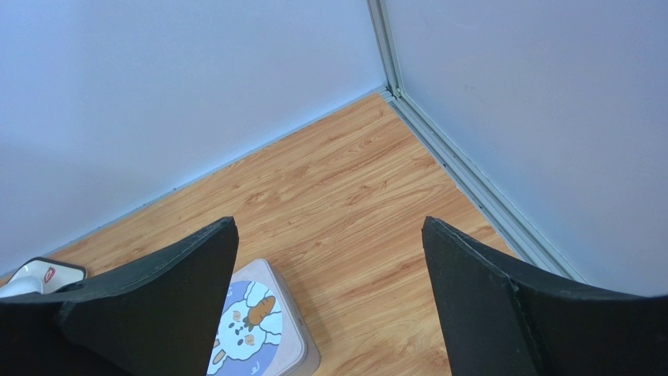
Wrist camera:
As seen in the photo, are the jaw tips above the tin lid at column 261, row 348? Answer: yes
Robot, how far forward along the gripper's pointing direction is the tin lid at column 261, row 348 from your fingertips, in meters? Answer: 0.037 m
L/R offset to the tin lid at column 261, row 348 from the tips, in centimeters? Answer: left: 9.1 cm
